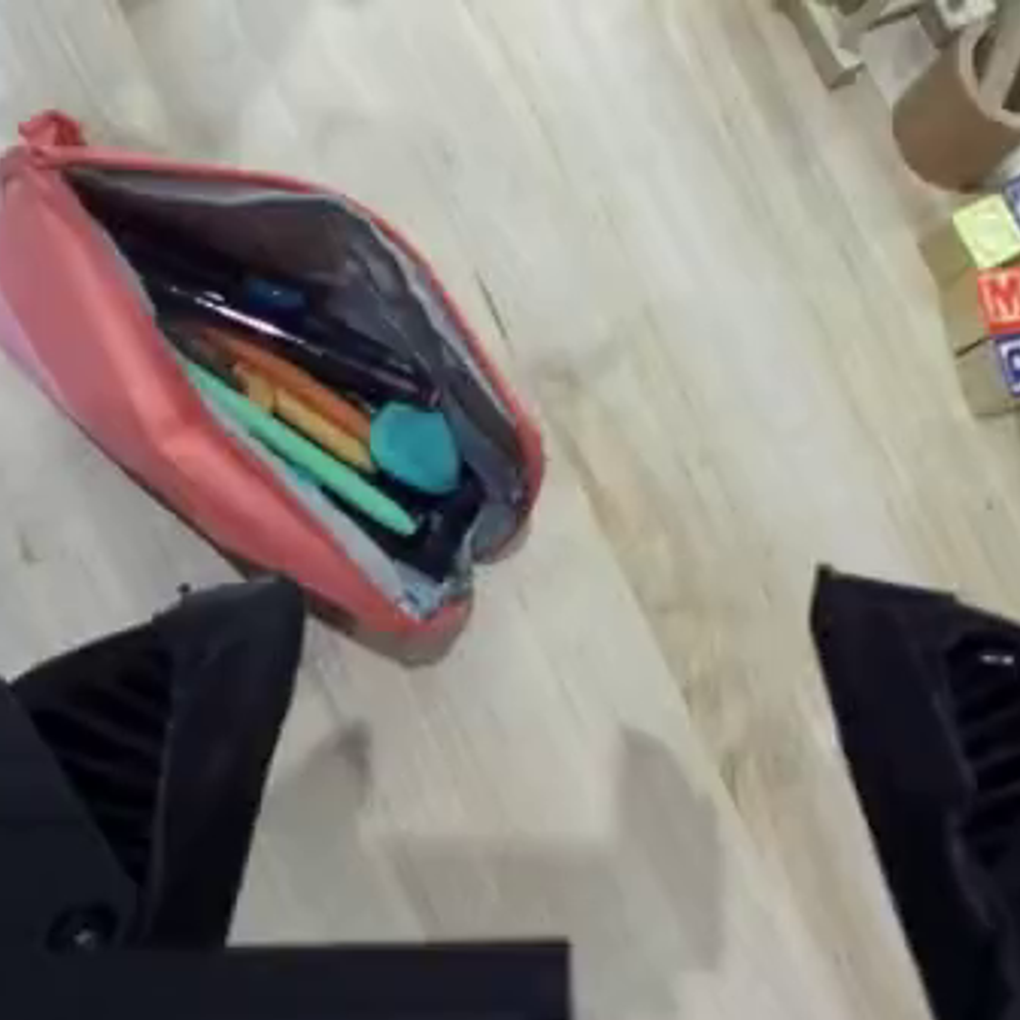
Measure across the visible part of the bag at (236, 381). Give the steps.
Physical size ~ 12.2 cm
Endpoints: (161, 496), (354, 202)
Apparent size = sqrt((354 - 161)**2 + (496 - 202)**2) = 352 px
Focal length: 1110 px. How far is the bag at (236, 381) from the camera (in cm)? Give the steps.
Distance = focal length * physical size / apparent size = 1110 * 12.2 / 352 = 38.5 cm
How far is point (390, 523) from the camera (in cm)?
42.1
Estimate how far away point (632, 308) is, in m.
0.497
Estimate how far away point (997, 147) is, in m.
0.506
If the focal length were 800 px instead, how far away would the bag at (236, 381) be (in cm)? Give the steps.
Distance = focal length * physical size / apparent size = 800 * 12.2 / 352 = 27.7 cm
